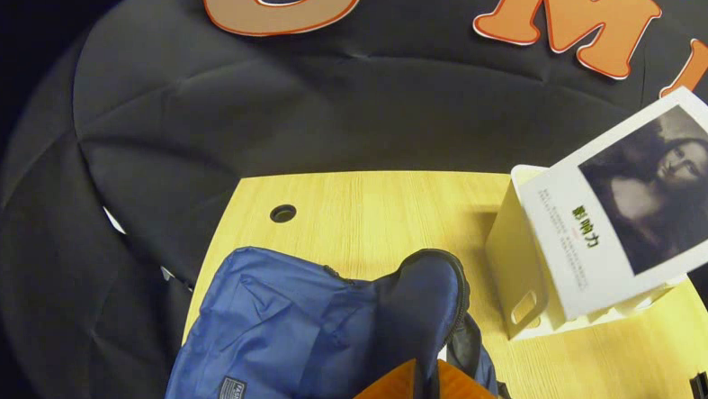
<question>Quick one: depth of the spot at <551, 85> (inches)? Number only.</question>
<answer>17.4</answer>
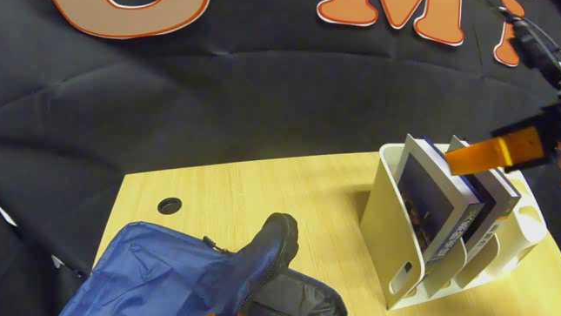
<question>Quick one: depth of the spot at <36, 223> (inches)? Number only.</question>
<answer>20.3</answer>
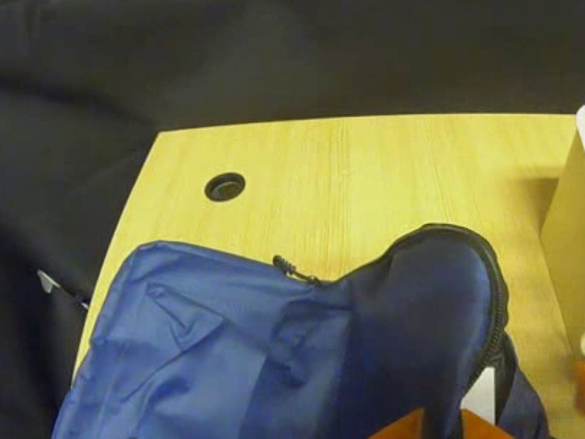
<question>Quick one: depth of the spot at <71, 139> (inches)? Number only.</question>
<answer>26.0</answer>
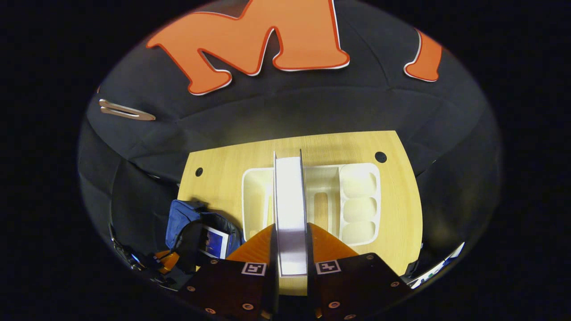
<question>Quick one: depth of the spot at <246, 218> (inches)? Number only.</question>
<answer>14.3</answer>
